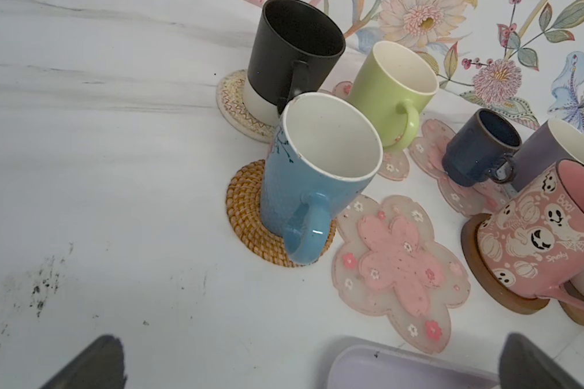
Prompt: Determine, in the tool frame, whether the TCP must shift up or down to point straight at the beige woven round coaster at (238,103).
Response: down

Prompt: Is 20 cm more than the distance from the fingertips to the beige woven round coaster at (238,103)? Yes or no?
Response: no

